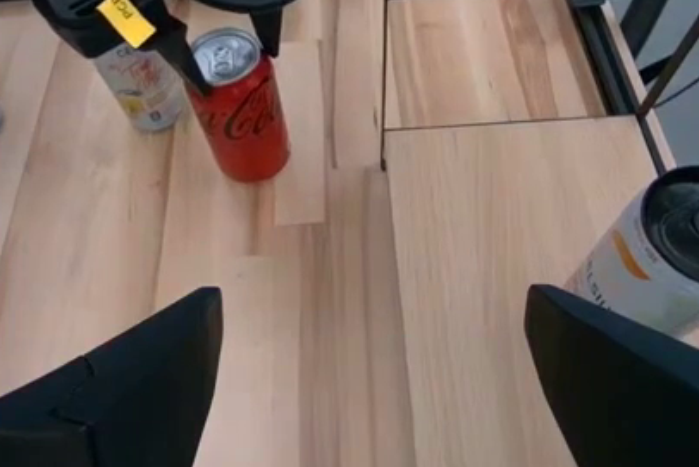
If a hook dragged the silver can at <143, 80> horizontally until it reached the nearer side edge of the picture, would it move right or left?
left
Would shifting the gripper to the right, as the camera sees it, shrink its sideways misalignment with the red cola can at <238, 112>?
no
